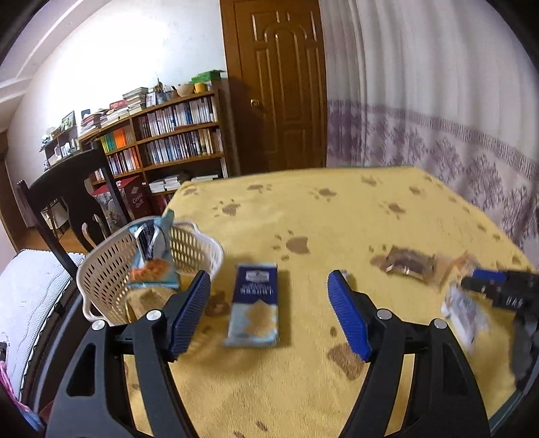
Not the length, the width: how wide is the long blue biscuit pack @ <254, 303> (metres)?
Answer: 0.054 m.
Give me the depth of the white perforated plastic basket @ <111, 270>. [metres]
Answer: 0.222 m.
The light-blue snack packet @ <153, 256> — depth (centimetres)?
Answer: 22.7 cm.
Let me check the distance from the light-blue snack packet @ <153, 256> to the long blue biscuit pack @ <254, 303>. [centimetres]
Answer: 13.6 cm.
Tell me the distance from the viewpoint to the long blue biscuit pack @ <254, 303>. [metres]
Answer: 0.229 m.
